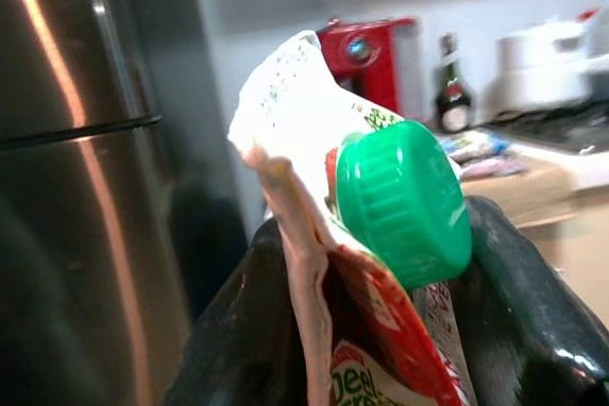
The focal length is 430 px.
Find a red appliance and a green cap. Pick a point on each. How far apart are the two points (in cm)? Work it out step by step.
Red appliance: pixel (372, 57), depth ~ 84.9 cm
Green cap: pixel (400, 197), depth ~ 6.3 cm
Offset across the image ~ 24.7 cm
Depth offset = 84.9 - 6.3 = 78.6 cm
Total distance = sqrt(offset across the image**2 + depth offset**2) = sqrt(24.7**2 + 78.6**2) = 82.4 cm
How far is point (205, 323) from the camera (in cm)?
6.1
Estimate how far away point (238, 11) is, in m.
0.973
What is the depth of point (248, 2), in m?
0.970
